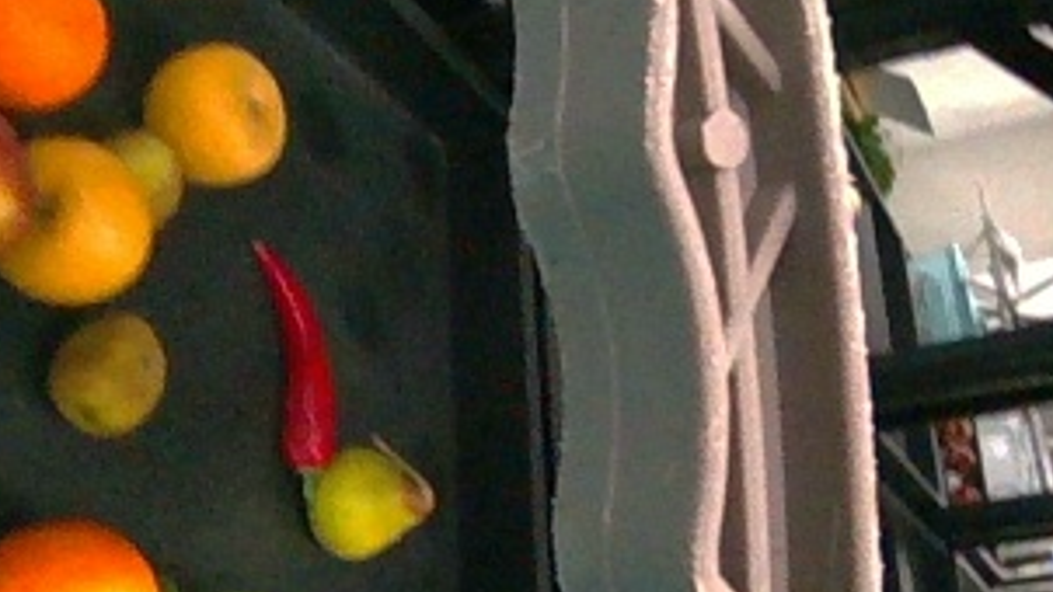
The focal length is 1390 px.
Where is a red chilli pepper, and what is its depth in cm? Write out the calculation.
Position in the image: (315, 409)
Opposite edges: (286, 266), (317, 469)
Apparent size = sqrt((317 - 286)**2 + (469 - 266)**2) = 205 px
Actual size ~ 13.5 cm
Distance = focal length * actual size / apparent size = 1390 * 13.5 / 205 = 91.5 cm
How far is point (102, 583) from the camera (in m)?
0.611
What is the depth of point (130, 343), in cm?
71.1
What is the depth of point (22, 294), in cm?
69.3
